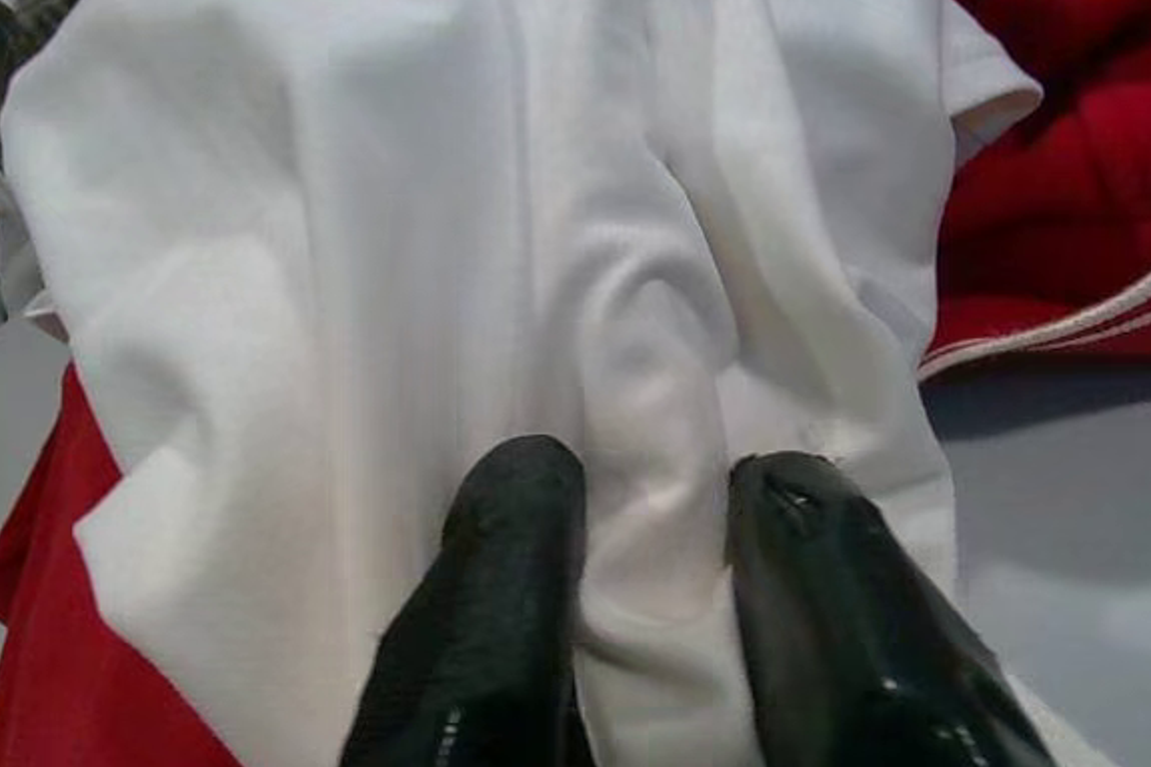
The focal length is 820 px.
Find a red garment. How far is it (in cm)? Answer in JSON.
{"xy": [1075, 207], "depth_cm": 13.6}
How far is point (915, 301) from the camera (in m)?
0.13
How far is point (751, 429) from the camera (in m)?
0.11
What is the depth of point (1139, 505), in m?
0.13
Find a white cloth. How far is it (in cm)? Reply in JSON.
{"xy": [391, 207], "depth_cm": 10.0}
